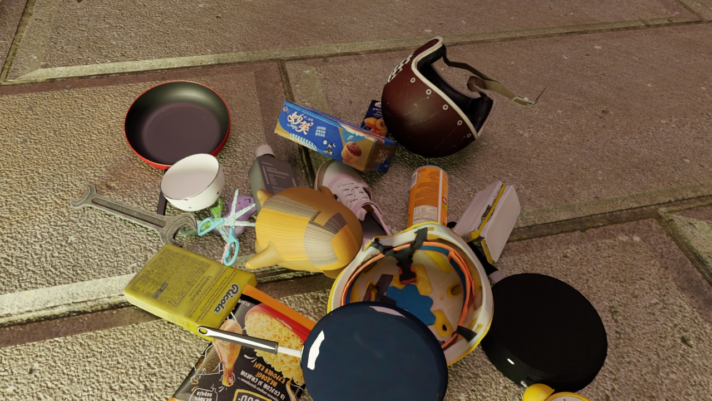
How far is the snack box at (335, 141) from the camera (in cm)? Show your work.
Endpoints: (278, 116), (391, 162)
Real span ≈ 24.4 cm
Span in the image = sqrt((391 - 278)^2 + (162 - 116)^2) = 122 px
Focal length ≈ 510 px
Depth = focal length * real span / span in the image = 510 * 24.4 / 122 = 102.0 cm
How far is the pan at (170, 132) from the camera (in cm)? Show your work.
Endpoints: (123, 126), (230, 126)
Real span ≈ 21.4 cm
Span in the image = 230 - 123 = 107 px
Depth = focal length * real span / span in the image = 510 * 21.4 / 107 = 102.0 cm
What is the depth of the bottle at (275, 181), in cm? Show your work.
Endpoints: (251, 193), (291, 166)
Real span ≈ 9.3 cm
Span in the image = sqrt((291 - 251)^2 + (193 - 166)^2) = 48 px
Depth = focal length * real span / span in the image = 510 * 9.3 / 48 = 98.8 cm
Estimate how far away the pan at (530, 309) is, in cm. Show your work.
Endpoints: (469, 244), (590, 383)
Real span ≈ 31.0 cm
Span in the image = sqrt((590 - 469)^2 + (383 - 244)^2) = 184 px
Depth = focal length * real span / span in the image = 510 * 31.0 / 184 = 85.9 cm
